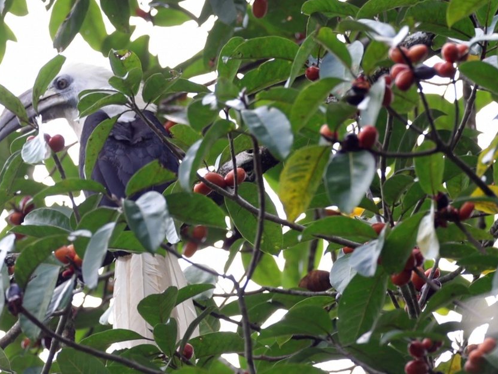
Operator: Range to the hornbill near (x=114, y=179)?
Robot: 2360 millimetres
